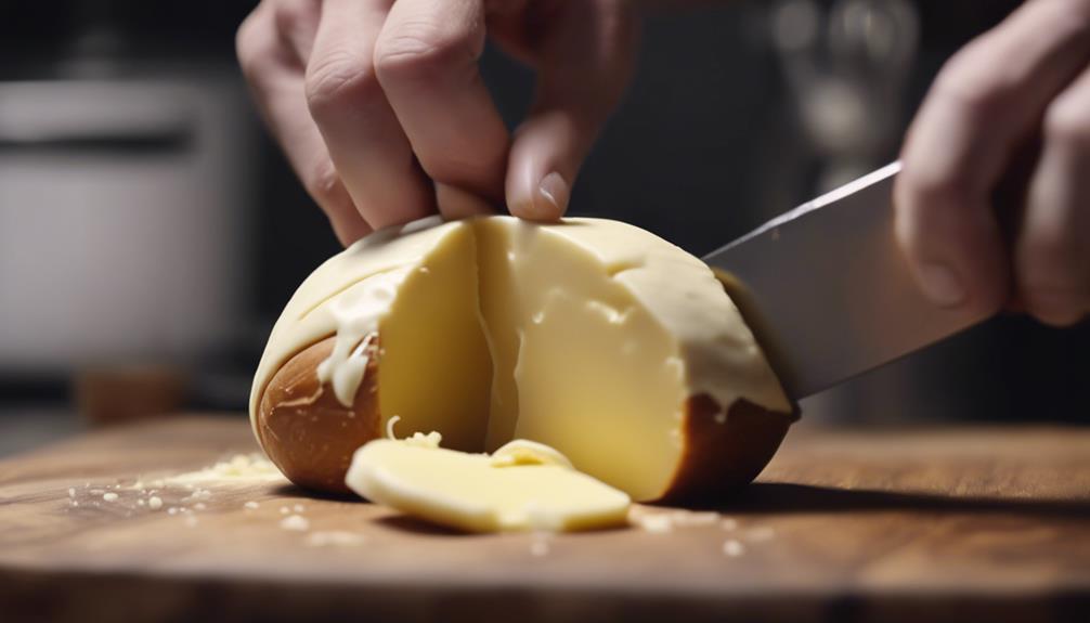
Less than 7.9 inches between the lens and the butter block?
Nope
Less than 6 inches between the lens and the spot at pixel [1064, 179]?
Nope
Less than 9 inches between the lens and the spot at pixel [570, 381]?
Nope
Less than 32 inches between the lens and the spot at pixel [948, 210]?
Yep
